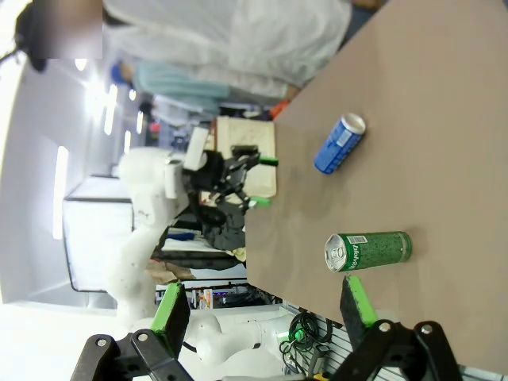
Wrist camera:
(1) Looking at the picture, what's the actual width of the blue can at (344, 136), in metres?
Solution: ~0.048 m
